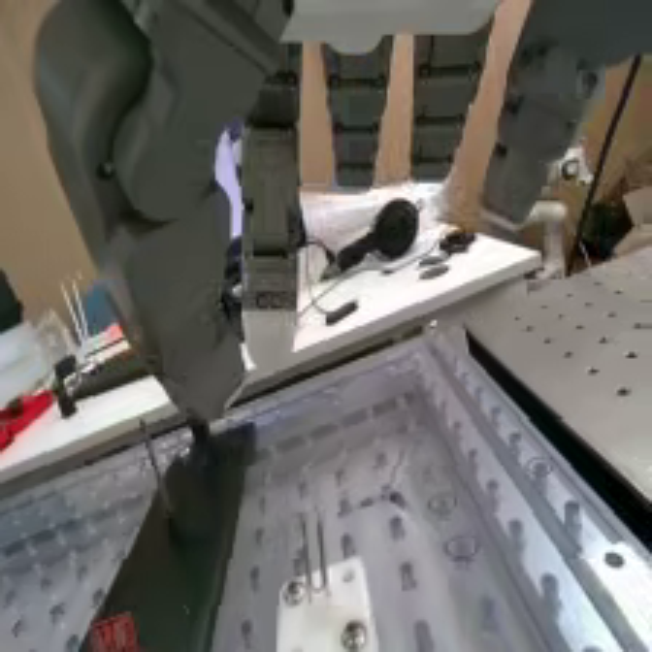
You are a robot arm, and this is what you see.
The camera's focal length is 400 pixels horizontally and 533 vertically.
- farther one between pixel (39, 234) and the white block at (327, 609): pixel (39, 234)
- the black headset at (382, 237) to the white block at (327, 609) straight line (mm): 817
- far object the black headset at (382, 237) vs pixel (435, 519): black headset at (382, 237)
